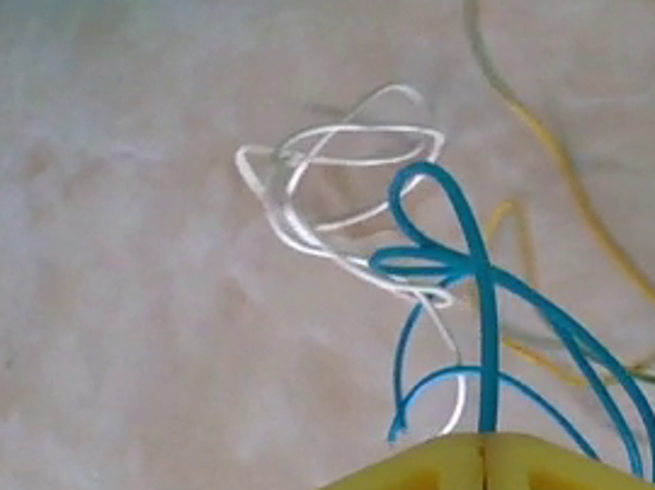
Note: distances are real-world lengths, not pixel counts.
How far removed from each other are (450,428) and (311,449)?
42 mm

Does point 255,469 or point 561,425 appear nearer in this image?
point 561,425

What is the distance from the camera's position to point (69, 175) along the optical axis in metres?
0.338

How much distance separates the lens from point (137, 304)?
309mm

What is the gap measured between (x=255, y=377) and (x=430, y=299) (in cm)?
6.0

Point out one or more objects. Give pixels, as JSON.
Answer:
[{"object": "blue cable", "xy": [488, 304]}, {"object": "white cable", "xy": [294, 214]}]

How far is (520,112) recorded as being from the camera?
23.2cm

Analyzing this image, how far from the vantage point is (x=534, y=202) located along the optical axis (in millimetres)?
228

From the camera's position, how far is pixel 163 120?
31.3cm

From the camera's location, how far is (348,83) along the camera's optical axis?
268 mm

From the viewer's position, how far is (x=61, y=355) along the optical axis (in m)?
0.328

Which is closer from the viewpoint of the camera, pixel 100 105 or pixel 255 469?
pixel 255 469

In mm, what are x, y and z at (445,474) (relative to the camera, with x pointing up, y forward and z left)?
(-19, 83, -10)

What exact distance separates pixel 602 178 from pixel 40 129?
0.214 m

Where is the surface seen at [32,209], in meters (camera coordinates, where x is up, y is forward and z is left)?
(0.013, 0.348, 0.100)

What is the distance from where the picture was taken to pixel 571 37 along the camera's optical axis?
0.226 metres

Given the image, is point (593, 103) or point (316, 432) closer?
point (593, 103)
